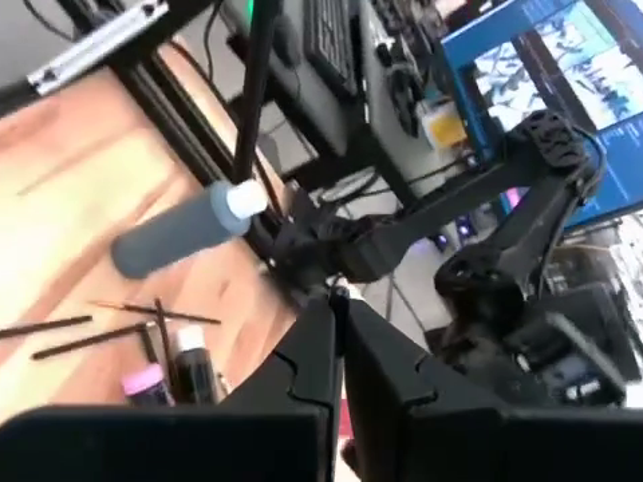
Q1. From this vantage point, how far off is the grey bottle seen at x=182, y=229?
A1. Somewhere near 367 millimeters.

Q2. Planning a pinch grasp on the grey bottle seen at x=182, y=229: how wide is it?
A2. Best guess: 43 millimeters.

